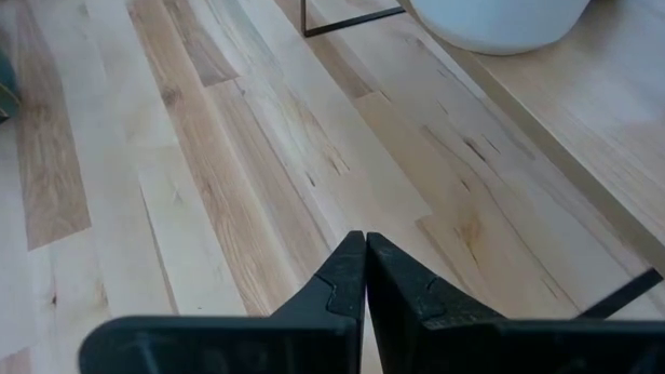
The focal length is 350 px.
Which has the larger distance to the camera, the surface at (100, 248) or the surface at (252, 85)?
the surface at (252, 85)

From where this photo was taken, how far away is the surface at (214, 160)?
34.0 cm

Give the depth of the surface at (363, 35) relative to the camera.
45.1 cm

quick q: the surface at (485, 71) under 30 cm from the cam?
yep

The surface at (566, 9) — depth?
18.3 cm

Could you tell me how far apart the surface at (214, 160) and the surface at (485, 71) really are?
25.0 cm

